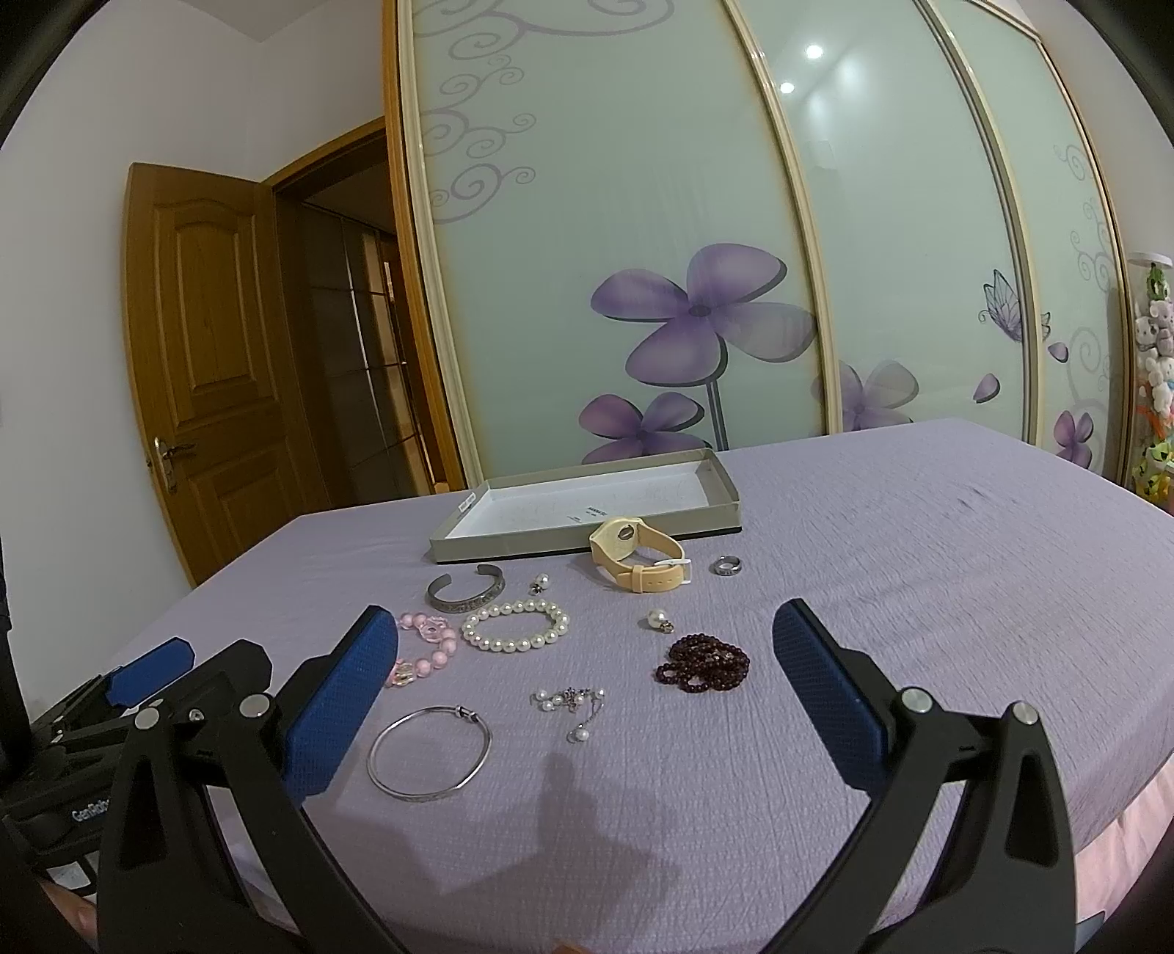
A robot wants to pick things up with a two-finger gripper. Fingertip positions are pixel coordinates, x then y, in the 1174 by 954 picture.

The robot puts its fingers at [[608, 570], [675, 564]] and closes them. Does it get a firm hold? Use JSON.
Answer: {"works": false, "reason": "too_narrow"}

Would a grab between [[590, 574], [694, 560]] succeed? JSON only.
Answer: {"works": true}

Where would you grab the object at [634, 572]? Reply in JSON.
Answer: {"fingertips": [[583, 573], [688, 547]]}

